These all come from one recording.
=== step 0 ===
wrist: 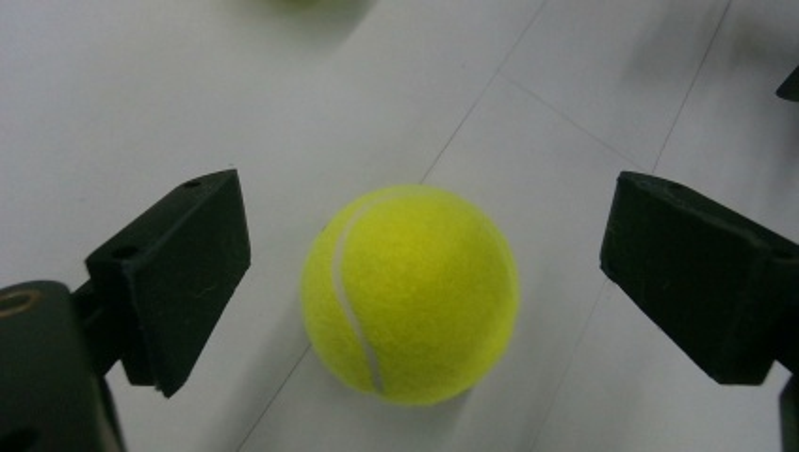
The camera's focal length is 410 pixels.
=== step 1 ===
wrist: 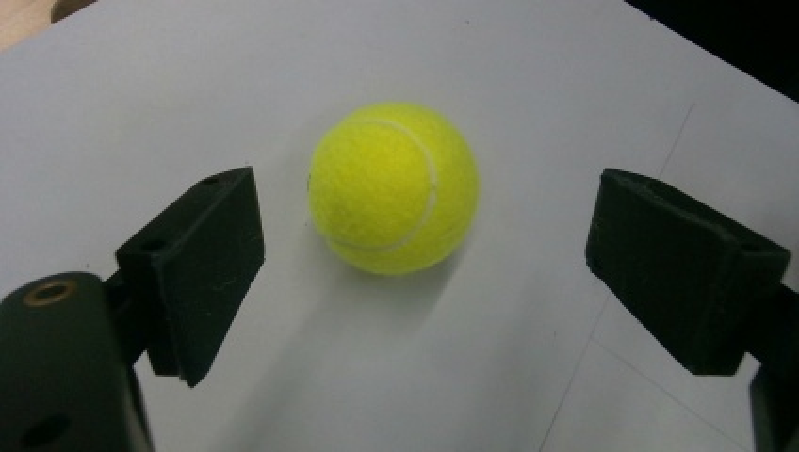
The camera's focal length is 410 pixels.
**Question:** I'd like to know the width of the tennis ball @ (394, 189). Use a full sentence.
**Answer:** For the tennis ball @ (394, 189), the width is 6.2 centimeters.

